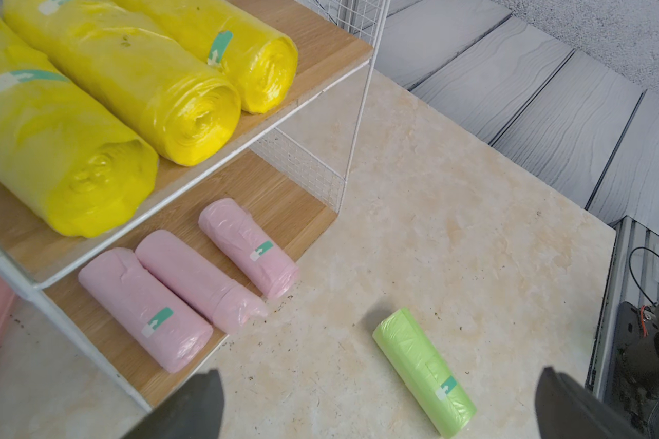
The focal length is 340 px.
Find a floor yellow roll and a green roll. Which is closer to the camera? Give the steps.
Floor yellow roll: pixel (109, 48), depth ~ 18.3 cm
Green roll: pixel (400, 337), depth ~ 38.7 cm
Compare the depths: 18.3 < 38.7
Closer to the camera: floor yellow roll
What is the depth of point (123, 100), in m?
0.178
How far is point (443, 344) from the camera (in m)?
0.437
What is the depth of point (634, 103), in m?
0.598
